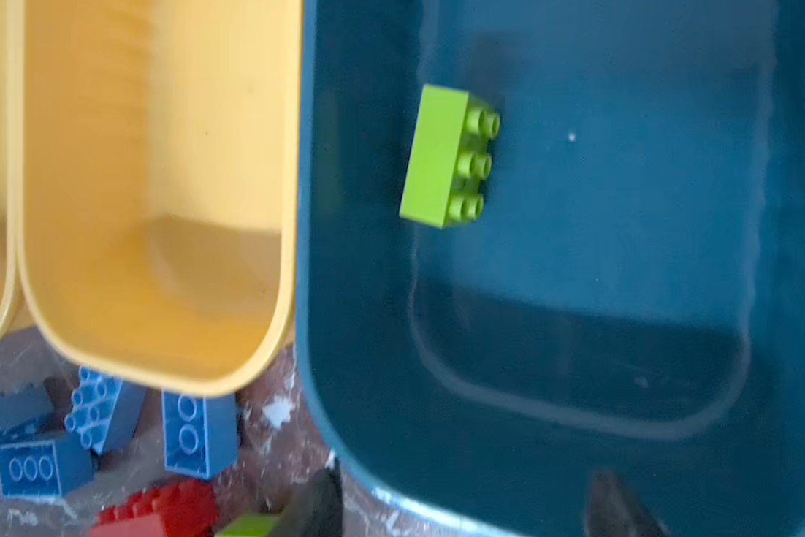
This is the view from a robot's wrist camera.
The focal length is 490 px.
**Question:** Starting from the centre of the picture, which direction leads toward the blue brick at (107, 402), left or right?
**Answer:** Left.

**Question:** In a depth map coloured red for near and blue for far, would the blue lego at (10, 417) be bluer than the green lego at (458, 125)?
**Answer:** Yes.

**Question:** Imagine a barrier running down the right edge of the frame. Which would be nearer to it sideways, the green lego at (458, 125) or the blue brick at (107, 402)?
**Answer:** The green lego.

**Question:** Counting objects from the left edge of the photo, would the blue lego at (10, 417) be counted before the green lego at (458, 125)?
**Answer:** Yes.

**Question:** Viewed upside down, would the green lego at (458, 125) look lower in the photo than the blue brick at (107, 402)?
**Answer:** Yes.

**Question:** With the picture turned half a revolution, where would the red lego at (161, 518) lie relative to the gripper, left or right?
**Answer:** Right.

